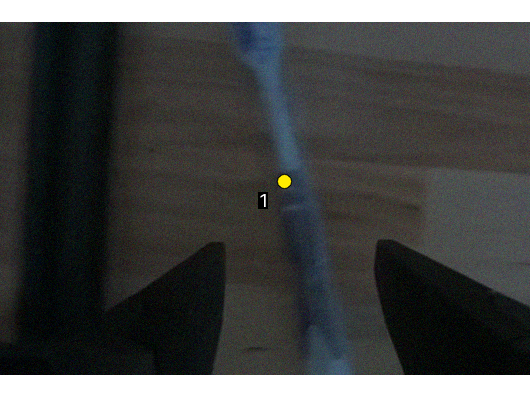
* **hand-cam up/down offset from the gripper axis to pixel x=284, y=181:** up by 1 centimetre
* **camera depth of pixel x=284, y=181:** 14 centimetres
